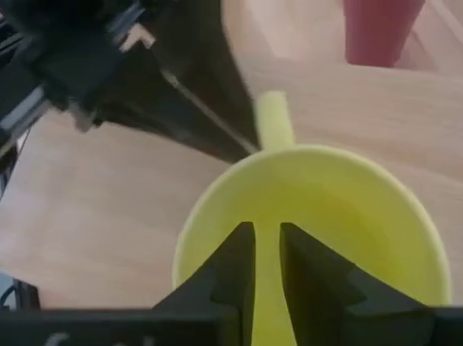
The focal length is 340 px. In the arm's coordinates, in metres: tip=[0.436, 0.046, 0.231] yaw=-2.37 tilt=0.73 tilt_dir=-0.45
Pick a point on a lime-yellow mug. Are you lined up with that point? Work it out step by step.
Lime-yellow mug: pixel (314, 186)
Going straight down, the gripper lands at: (306, 264)
Error right in the picture ≈ 0.013 m
Error up in the picture ≈ 0.022 m
Picture right, in the arm's axes = (cos(yaw), sin(yaw)) = (cos(-2.37), sin(-2.37)) = (-0.717, -0.697)
Picture up, in the arm's axes = (-sin(yaw), cos(yaw)) = (0.697, -0.717)
Move = error right * picture right + error up * picture up = 0.013 * (-0.717, -0.697) + 0.022 * (0.697, -0.717) = (0.006, -0.025) m
Goal = tip + move = (0.436, 0.046) + (0.006, -0.025) = (0.442, 0.021) m
Distance to move = sqrt(0.006^2 + (-0.025)^2) = 0.026 m
Lined up (within 0.02 m)? 0.026 >= 0.02, so no
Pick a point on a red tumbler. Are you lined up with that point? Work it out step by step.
Red tumbler: pixel (380, 20)
Going straight down, the gripper lands at: (306, 264)
Error right in the picture ≈ 0.071 m
Error up in the picture ≈ 0.210 m
Picture right, in the arm's axes = (cos(yaw), sin(yaw)) = (cos(-2.37), sin(-2.37)) = (-0.717, -0.697)
Picture up, in the arm's axes = (-sin(yaw), cos(yaw)) = (0.697, -0.717)
Move = error right * picture right + error up * picture up = 0.071 * (-0.717, -0.697) + 0.210 * (0.697, -0.717) = (0.095, -0.200) m
Goal = tip + move = (0.436, 0.046) + (0.095, -0.200) = (0.531, -0.154) m
Distance to move = sqrt(0.095^2 + (-0.200)^2) = 0.221 m
Lined up (within 0.02 m)? 0.221 >= 0.02, so no
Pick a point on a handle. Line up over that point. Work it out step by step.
Handle: pixel (273, 123)
Going straight down, the gripper lands at: (306, 264)
Error right in the picture ≈ -0.001 m
Error up in the picture ≈ 0.049 m
Picture right, in the arm's axes = (cos(yaw), sin(yaw)) = (cos(-2.37), sin(-2.37)) = (-0.717, -0.697)
Picture up, in the arm's axes = (-sin(yaw), cos(yaw)) = (0.697, -0.717)
Move = error right * picture right + error up * picture up = -0.001 * (-0.717, -0.697) + 0.049 * (0.697, -0.717) = (0.035, -0.034) m
Goal = tip + move = (0.436, 0.046) + (0.035, -0.034) = (0.471, 0.012) m
Distance to move = sqrt(0.035^2 + (-0.034)^2) = 0.049 m
Lined up already (within 0.02 m)? 0.049 >= 0.02, so no
